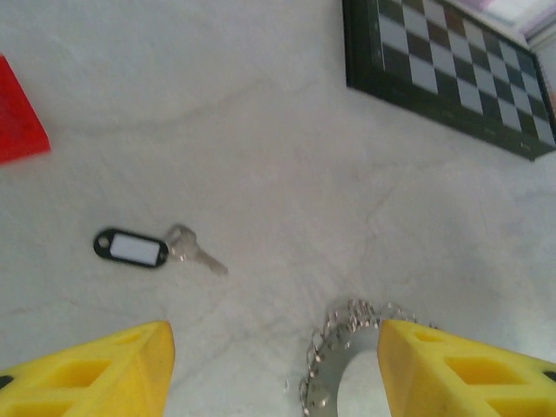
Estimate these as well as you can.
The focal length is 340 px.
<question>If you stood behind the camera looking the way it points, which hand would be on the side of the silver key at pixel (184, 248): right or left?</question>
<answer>left</answer>
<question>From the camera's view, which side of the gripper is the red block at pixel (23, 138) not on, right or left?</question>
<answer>right</answer>
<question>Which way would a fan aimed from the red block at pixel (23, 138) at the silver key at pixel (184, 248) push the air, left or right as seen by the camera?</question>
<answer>right</answer>
